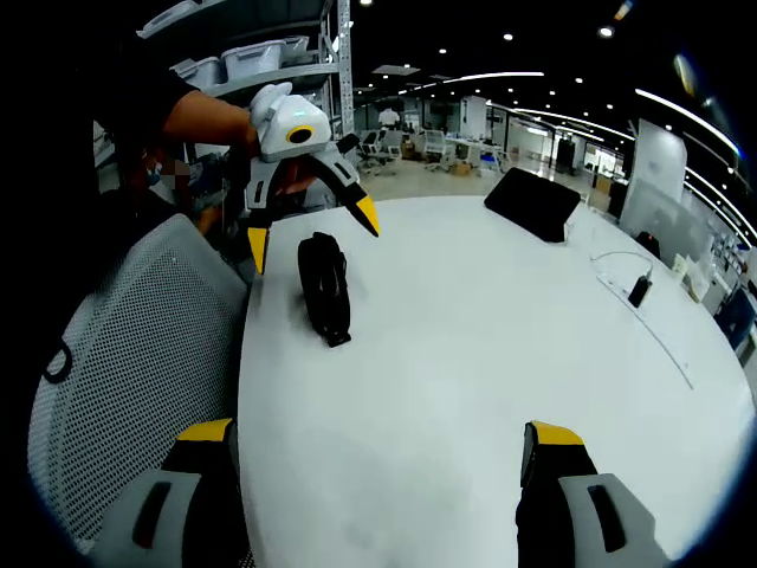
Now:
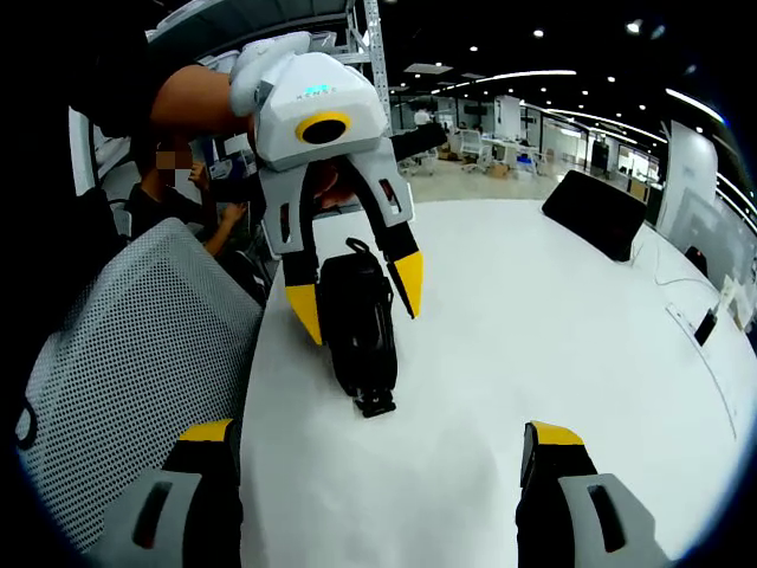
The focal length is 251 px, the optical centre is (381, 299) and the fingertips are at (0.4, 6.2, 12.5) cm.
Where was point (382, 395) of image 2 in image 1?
[341, 330]
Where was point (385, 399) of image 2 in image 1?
[343, 333]
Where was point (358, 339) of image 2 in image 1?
[323, 284]
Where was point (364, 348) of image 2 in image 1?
[328, 293]
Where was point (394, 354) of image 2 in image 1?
[348, 305]
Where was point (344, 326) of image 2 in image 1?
[314, 273]
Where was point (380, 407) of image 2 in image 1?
[339, 338]
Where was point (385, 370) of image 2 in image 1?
[342, 313]
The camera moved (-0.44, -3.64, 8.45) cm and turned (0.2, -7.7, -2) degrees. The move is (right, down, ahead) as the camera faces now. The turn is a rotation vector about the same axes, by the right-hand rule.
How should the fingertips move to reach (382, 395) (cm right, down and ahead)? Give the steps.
Match in image 1: (341, 330)
Lens distortion: too large to triangulate
Depth ≈ 16.8 cm
Right of the camera ≈ 0.1 cm
Down from the camera ≈ 6.7 cm
Offset = (right, down, depth) - fingertips = (0.1, 6.7, 16.8) - (0.4, 6.2, 12.5) = (-0.3, 0.5, 4.3) cm
If I closed now, would that point be between the fingertips? no
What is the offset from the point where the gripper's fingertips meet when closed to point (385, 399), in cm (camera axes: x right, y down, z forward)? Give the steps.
Match in image 1: (343, 333)
Lens distortion: too large to triangulate
Depth ≈ 16.8 cm
Right of the camera ≈ 0.3 cm
Down from the camera ≈ 7.1 cm
Offset = (right, down, depth) - fingertips = (0.3, 7.1, 16.8) - (0.4, 6.2, 12.5) = (-0.1, 0.9, 4.3) cm
If I closed now, would that point be between the fingertips? no
